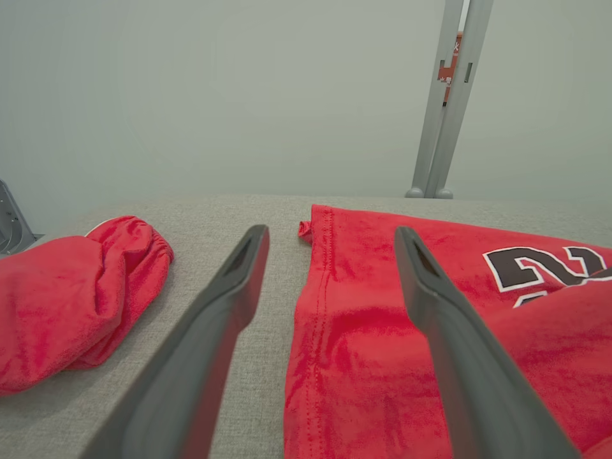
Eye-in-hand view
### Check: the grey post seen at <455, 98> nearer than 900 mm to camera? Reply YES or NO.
YES

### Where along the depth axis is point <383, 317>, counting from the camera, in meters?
0.185 m

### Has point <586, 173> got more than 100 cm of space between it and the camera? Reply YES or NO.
NO

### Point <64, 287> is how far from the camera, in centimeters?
20.9 cm

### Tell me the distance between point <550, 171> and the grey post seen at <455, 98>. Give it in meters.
0.282 m

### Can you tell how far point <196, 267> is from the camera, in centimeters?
27.2 cm

